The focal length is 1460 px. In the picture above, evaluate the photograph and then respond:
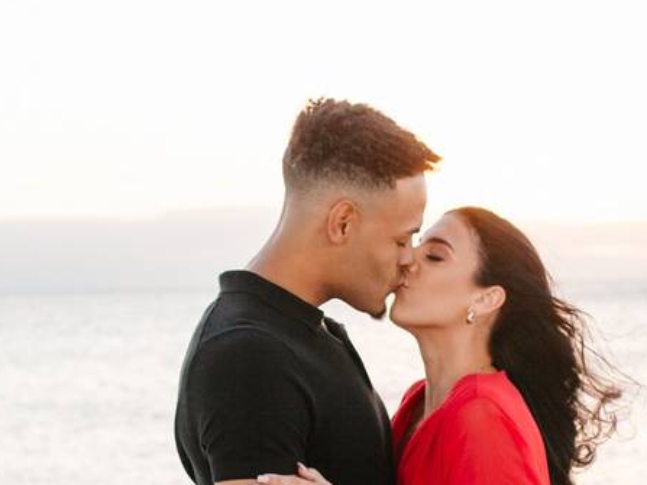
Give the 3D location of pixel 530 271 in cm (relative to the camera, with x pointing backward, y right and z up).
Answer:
(-331, 47, -7)

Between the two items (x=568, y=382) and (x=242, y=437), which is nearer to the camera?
(x=242, y=437)

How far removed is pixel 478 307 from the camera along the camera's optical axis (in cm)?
326

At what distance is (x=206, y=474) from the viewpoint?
2.83 meters

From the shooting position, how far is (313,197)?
293 centimetres

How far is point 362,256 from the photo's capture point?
296cm

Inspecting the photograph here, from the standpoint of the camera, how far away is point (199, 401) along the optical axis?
272 centimetres

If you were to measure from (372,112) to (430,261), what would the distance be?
0.47 meters

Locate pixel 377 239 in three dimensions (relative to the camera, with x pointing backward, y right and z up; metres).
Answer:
(-2.95, 0.11, 0.01)

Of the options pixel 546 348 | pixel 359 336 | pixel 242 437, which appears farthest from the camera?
pixel 359 336

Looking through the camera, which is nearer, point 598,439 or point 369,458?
point 369,458

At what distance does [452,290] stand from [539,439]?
41 centimetres

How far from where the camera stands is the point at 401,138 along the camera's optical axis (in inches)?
115

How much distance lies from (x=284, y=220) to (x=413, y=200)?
27 centimetres

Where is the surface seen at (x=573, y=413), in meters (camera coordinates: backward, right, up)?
(-3.40, 0.59, -0.40)

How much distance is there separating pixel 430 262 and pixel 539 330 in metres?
0.30

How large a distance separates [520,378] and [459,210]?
1.36 feet

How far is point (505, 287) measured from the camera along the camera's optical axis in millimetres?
3293

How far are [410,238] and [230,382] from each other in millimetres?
569

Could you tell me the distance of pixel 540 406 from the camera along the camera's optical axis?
3.36m

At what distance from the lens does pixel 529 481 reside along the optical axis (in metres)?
2.88

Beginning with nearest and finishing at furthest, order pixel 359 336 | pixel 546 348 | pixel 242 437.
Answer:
pixel 242 437 → pixel 546 348 → pixel 359 336
